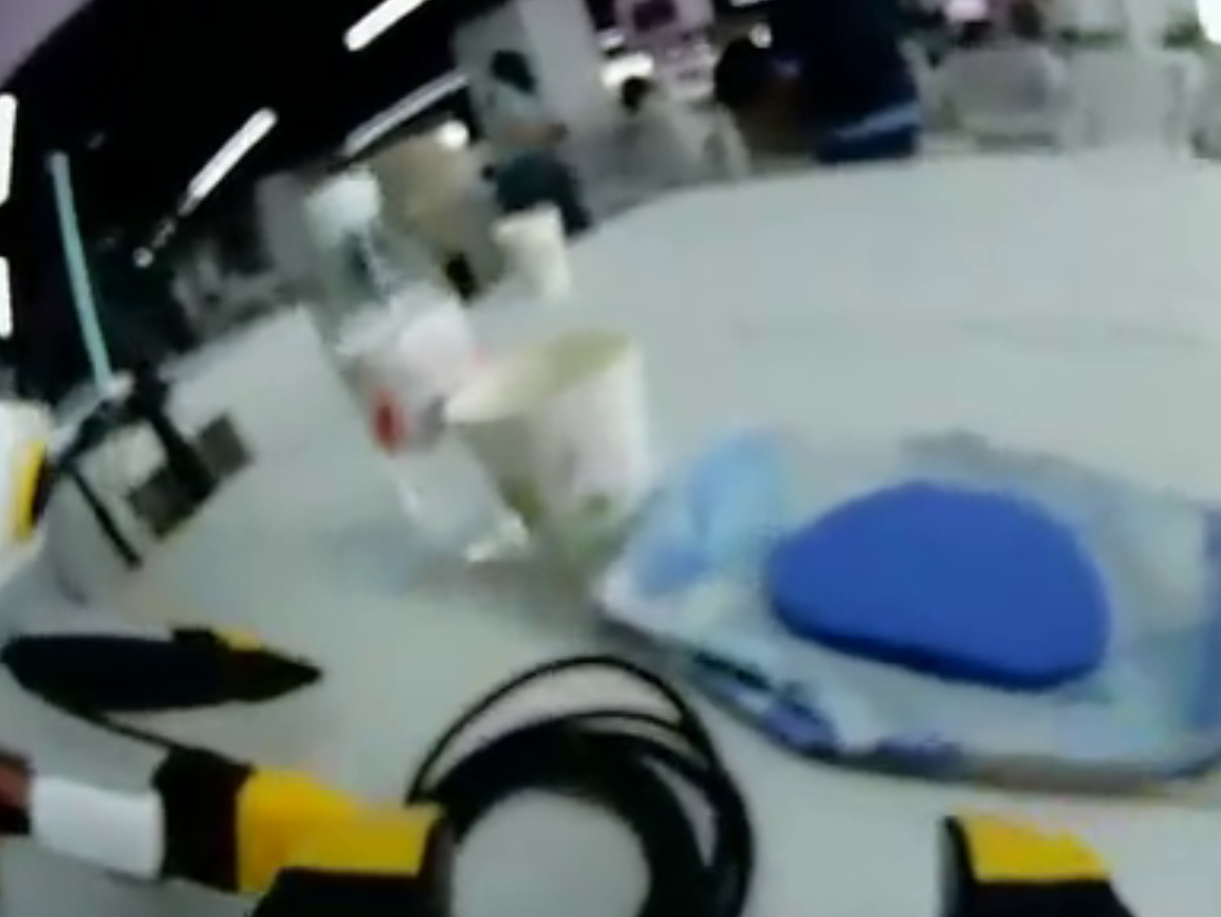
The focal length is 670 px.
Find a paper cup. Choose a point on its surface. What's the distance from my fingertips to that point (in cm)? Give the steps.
Where the fingertips would meet: at (740, 797), depth ≈ 12.8 cm
Paper cup: at (550, 417), depth ≈ 21.2 cm
Ahead = object depth - fingertip depth = 21.2 - 12.8 = 8.4 cm
Right of the fingertips ≈ -5.4 cm
Down from the fingertips ≈ -9.0 cm
Straight-line distance = √(ahead² + right² + down²) = √(8.4² + (-5.4)² + (-9.0)²) = 13.4 cm
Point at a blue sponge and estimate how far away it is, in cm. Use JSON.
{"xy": [946, 582], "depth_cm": 19.2}
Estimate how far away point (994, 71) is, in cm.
211.9
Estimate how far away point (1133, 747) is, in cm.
13.1
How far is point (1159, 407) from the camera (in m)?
0.243
